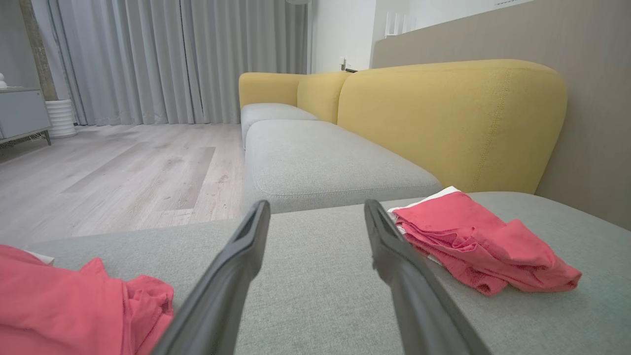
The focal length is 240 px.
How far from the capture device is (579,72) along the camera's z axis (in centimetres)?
65.3

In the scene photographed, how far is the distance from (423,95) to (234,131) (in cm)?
239.5

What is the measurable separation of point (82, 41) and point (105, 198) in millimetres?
2718

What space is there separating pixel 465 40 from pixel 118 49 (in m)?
3.54

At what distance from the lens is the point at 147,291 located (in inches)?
7.58

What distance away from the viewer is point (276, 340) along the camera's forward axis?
0.19 m

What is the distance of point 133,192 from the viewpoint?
126.6cm

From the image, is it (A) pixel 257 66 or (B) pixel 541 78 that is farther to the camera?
(A) pixel 257 66

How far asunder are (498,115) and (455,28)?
2.291 feet

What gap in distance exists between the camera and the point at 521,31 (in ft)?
2.61

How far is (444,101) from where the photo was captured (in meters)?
0.76

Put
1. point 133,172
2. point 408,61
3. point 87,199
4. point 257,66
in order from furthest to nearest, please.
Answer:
point 257,66
point 133,172
point 408,61
point 87,199

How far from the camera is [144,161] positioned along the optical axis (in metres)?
1.72

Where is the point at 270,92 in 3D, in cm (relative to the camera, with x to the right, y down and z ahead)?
(-48.5, -103.3, 258.0)

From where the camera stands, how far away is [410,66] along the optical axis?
101.7 cm

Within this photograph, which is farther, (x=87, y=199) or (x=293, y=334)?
(x=87, y=199)

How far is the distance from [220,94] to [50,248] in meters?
3.30

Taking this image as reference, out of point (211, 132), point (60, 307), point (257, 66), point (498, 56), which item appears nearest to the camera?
point (60, 307)

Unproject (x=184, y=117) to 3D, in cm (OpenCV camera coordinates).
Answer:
(-173.9, -94.6, 315.6)

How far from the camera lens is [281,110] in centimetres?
201.7

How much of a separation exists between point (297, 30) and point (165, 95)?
1.92 m

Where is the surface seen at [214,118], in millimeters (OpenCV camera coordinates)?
(-1378, -956, 3276)
